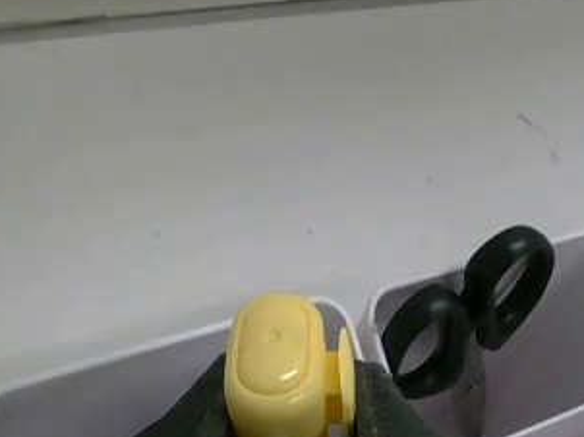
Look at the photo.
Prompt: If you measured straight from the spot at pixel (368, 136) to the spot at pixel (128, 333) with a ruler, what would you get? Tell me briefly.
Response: That's roughly 18.7 centimetres.

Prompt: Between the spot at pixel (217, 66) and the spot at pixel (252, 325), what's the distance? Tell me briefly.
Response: 35.5 centimetres or so.

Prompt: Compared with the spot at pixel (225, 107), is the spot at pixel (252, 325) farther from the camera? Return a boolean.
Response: False

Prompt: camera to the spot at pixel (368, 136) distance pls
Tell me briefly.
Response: Maybe 44.3 centimetres.

